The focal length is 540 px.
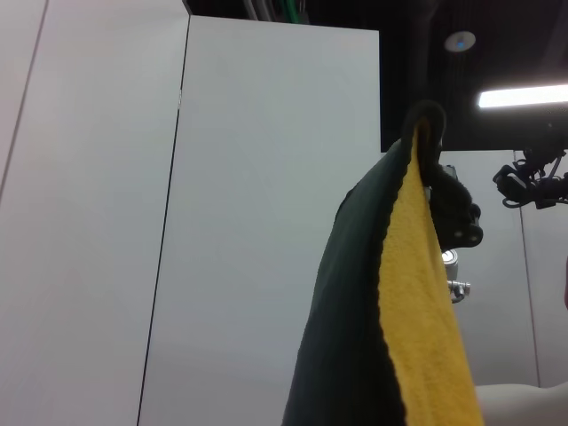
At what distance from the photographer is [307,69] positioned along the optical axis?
105.6cm

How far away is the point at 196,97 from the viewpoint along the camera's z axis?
1.017m

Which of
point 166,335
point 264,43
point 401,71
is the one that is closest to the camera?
point 166,335

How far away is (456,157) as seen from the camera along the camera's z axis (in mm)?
1579

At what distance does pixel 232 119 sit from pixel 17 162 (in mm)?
466

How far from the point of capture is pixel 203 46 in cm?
105.9

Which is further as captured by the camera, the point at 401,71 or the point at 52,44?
the point at 401,71

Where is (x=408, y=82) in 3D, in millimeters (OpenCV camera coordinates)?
(995, -1023, 4142)

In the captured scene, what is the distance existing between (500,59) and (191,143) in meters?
4.086

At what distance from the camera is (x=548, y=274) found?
139.4 centimetres

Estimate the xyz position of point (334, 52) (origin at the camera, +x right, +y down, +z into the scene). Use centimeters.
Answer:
(11.1, -32.3, 107.3)

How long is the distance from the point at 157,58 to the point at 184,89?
0.097 m

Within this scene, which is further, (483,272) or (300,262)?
(483,272)

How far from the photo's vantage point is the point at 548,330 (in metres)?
1.334

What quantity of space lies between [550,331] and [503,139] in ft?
12.503

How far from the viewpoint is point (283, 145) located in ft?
3.263

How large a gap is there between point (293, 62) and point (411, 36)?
277.8cm

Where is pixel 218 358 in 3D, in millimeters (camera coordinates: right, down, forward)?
(-95, 228, 868)

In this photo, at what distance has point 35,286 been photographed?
63.3 centimetres

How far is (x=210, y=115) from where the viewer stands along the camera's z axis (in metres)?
1.006

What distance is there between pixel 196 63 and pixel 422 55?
306.7 cm

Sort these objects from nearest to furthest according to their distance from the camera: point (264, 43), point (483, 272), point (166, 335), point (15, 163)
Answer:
point (15, 163), point (166, 335), point (264, 43), point (483, 272)

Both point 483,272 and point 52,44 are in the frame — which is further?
point 483,272
